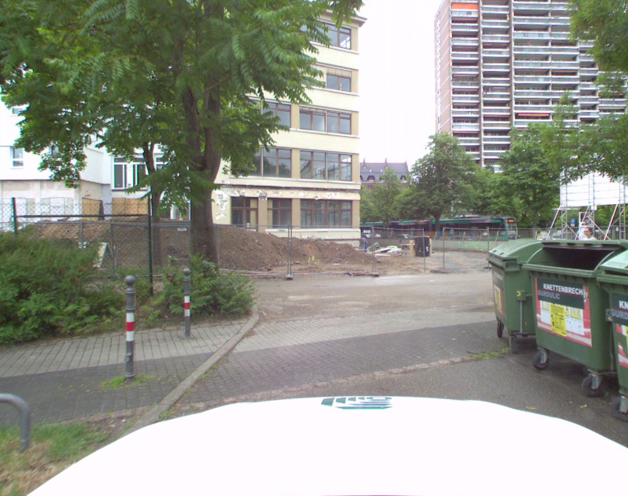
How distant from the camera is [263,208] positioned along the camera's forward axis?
118 ft

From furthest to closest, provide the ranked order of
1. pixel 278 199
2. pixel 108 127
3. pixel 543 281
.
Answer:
pixel 278 199 → pixel 108 127 → pixel 543 281

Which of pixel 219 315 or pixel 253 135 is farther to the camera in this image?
pixel 219 315

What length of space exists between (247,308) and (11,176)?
36954 mm

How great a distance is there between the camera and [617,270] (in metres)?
3.35

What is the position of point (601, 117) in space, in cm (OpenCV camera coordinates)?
(732, -326, 1027)

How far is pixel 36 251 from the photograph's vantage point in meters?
7.52

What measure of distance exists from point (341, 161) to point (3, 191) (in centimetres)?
2773

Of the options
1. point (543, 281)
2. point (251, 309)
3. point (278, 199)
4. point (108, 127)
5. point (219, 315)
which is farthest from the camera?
point (278, 199)

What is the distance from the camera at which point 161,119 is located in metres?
6.72

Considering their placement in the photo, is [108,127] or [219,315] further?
[219,315]

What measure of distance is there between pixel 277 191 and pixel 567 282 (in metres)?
32.9

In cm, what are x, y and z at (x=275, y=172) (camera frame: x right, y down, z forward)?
(-354, -727, 4227)

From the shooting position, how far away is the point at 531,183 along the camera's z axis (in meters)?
35.7

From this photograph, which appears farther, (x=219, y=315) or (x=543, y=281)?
(x=219, y=315)

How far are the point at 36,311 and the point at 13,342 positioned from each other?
48cm

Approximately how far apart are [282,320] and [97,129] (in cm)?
463

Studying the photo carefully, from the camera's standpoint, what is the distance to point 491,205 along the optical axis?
58946 mm

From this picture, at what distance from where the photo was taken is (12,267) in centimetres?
683

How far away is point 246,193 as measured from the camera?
35178 mm

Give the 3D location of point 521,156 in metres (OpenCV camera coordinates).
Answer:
(18.82, -8.17, 37.37)

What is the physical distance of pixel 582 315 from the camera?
4024 millimetres

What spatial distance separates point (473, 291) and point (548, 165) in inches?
179
